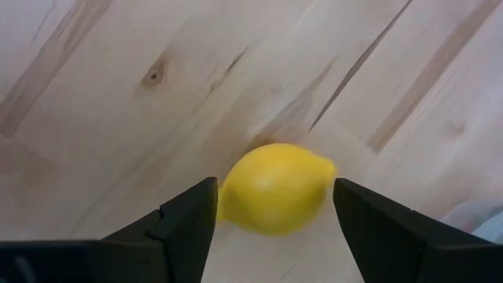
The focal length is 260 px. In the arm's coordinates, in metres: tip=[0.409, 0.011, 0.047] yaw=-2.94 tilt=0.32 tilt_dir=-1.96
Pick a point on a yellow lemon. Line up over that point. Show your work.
Yellow lemon: at (275, 187)
Going straight down, the gripper lands at: (270, 181)
Gap right in the picture ≈ 0.002 m
Gap up in the picture ≈ -0.002 m
Picture right, in the arm's axes = (cos(yaw), sin(yaw)) = (cos(-2.94), sin(-2.94)) = (-0.980, -0.200)
Picture up, in the arm's axes = (-sin(yaw), cos(yaw)) = (0.200, -0.980)
Move = gap right · picture right + gap up · picture up = 0.002 · (-0.980, -0.200) + (-0.002) · (0.200, -0.980) = (-0.002, 0.002) m
Target = tip + move = (0.409, 0.011) + (-0.002, 0.002) = (0.407, 0.013) m
Length of the move = √((-0.002)² + 0.002²) = 0.003 m
Lined up before the move (within 0.02 m)? 0.003 < 0.02, so yes
